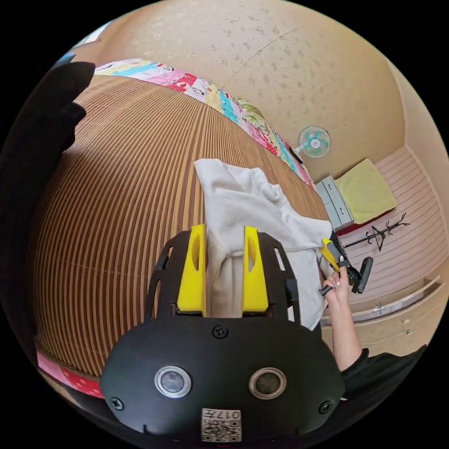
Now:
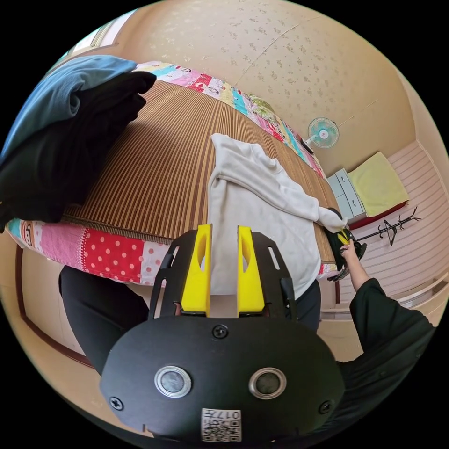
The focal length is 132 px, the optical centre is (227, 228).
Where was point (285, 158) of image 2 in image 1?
[283, 178]
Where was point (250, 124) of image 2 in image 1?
[242, 134]
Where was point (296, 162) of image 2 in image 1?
[292, 179]
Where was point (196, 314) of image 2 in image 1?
on the gripper
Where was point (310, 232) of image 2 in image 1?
[315, 275]
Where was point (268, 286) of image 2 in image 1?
on the gripper
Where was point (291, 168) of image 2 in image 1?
[289, 190]
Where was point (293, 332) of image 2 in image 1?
on the gripper
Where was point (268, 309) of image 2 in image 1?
on the gripper
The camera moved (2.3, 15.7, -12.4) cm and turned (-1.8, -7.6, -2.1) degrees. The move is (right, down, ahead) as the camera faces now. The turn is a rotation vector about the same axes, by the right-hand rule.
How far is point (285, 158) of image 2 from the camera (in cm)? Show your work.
In image 1: (283, 178)
Lens distortion: too large to triangulate
Estimated depth ~ 70.2 cm
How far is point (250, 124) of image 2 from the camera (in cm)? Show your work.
In image 1: (242, 134)
Lens distortion: too large to triangulate
Estimated depth ~ 64.5 cm
